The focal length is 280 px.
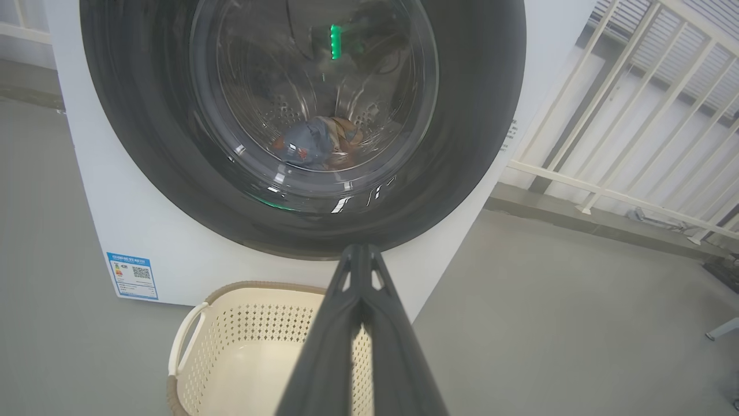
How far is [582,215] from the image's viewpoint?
161.6 centimetres

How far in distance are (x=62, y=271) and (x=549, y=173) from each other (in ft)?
6.415

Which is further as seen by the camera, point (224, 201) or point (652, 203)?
point (652, 203)

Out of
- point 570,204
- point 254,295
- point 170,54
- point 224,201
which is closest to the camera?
point 170,54

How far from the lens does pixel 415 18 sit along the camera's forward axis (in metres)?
0.322

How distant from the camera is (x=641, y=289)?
1.205 m

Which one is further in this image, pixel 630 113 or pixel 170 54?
pixel 630 113

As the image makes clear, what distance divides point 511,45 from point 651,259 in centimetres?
196.1

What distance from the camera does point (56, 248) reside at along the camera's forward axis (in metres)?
0.567

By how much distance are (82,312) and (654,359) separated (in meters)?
1.484

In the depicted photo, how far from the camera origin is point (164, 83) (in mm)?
310

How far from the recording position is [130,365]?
445 millimetres

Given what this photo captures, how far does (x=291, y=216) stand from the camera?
415 millimetres

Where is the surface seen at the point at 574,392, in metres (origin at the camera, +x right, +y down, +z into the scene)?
(0.485, 0.404, 0.653)

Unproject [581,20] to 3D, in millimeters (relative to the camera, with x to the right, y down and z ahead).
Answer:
(255, -246, 326)

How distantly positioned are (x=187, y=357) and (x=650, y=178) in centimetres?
234.8

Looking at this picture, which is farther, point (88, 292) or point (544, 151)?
point (544, 151)

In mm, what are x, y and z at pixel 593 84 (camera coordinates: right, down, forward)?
(1125, -705, 1383)

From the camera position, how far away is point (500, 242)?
1187 millimetres

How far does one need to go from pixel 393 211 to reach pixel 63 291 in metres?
0.636

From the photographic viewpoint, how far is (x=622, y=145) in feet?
4.960

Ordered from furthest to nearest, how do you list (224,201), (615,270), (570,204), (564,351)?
(570,204)
(615,270)
(564,351)
(224,201)

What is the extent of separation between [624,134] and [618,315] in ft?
3.516
